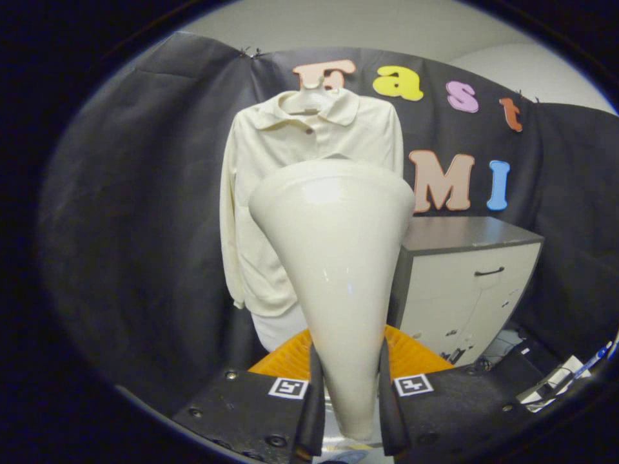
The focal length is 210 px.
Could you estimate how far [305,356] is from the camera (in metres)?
0.097

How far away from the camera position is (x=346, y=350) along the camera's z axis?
0.311 ft

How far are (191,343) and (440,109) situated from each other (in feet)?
4.840

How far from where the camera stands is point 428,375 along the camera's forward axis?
2.21 inches

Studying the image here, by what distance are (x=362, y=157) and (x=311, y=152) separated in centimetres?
10.7

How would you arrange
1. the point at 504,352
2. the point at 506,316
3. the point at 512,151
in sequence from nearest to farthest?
the point at 506,316 → the point at 512,151 → the point at 504,352

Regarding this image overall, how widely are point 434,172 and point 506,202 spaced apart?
50.1 centimetres

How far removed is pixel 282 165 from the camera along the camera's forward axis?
1.428ft

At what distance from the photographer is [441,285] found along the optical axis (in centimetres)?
41.8

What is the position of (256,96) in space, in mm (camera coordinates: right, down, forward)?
(-277, -686, 734)

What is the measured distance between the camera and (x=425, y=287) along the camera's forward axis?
0.421 metres

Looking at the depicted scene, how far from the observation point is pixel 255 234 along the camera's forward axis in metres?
0.468

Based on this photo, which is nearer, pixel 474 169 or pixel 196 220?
pixel 196 220

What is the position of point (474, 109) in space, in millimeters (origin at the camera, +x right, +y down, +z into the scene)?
(747, -727, 617)

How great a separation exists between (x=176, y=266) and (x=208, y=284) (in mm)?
128

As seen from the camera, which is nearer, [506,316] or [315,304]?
[315,304]

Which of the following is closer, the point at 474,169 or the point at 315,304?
the point at 315,304

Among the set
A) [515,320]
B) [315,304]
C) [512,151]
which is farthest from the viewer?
[515,320]

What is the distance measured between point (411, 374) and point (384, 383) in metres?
0.015

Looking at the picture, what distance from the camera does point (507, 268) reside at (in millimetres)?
397

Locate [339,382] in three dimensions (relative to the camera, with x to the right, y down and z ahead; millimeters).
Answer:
(11, 100, 92)

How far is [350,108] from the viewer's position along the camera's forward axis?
0.394 metres

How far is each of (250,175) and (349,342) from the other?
1.438ft
